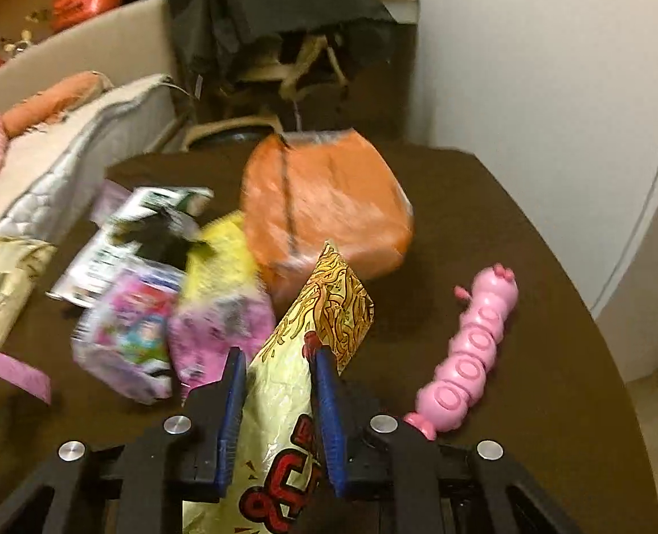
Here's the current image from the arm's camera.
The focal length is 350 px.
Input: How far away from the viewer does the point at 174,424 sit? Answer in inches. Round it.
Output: I'd say 3 in.
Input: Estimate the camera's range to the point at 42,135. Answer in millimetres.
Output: Maybe 732 mm.
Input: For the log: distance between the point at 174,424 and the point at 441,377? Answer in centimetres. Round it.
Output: Somewhere around 17 cm.
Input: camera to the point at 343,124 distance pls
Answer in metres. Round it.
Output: It's roughly 1.67 m from the lens.
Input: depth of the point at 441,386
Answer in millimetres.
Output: Roughly 190 mm.
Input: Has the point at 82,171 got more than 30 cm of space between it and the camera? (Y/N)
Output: Y.
